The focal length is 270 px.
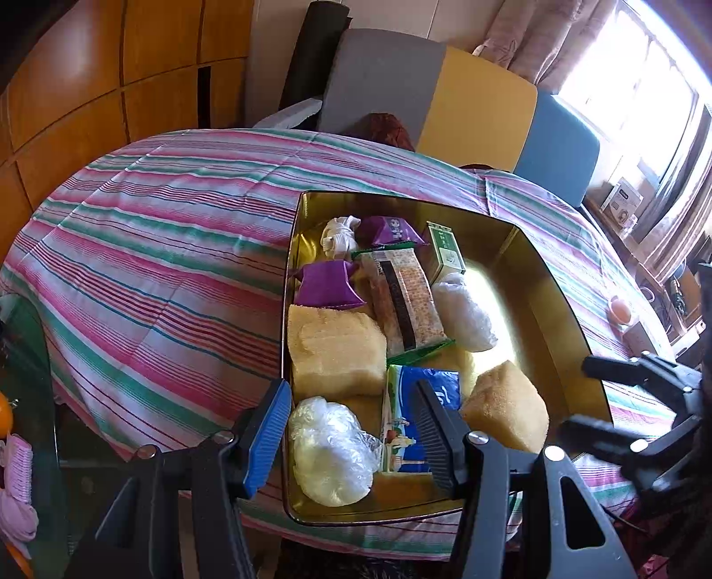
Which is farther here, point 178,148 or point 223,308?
point 178,148

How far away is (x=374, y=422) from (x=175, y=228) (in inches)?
11.82

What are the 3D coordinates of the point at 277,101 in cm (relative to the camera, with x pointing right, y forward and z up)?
(-35.0, 100.2, 101.0)

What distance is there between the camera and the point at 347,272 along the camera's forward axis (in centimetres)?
22.6

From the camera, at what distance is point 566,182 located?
0.752m

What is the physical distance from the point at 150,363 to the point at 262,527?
5.90 inches

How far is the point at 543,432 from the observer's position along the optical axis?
0.485 ft

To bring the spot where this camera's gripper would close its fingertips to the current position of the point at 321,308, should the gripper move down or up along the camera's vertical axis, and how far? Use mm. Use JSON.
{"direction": "up", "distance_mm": 36}

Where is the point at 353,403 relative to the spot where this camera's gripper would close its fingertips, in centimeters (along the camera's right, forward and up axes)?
(0.2, 5.6, -3.0)

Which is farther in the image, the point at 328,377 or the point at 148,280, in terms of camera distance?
the point at 148,280

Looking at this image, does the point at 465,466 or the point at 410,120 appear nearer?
the point at 465,466

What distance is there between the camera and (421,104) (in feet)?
2.408

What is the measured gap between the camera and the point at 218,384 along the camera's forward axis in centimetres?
17.9

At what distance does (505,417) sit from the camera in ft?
0.470

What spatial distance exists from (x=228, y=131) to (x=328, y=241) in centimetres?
46.6

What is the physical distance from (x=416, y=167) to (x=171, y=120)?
35.21 inches

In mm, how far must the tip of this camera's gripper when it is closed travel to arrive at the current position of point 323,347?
47

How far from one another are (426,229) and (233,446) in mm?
266

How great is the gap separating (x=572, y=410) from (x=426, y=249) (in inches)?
9.19

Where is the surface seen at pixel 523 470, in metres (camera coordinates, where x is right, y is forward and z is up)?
(0.055, 0.063, -0.051)

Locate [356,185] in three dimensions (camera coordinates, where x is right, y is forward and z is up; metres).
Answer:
(0.009, 0.370, 0.183)

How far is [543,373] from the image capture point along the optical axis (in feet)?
0.762

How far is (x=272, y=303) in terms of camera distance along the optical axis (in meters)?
0.231

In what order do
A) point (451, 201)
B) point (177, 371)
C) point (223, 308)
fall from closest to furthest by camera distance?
point (177, 371) < point (223, 308) < point (451, 201)

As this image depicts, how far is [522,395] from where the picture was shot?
0.515 feet

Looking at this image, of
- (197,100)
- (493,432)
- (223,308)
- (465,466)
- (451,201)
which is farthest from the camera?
(197,100)

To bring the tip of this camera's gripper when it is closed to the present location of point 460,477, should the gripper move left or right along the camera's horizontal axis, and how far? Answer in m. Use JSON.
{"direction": "right", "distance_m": 0.034}
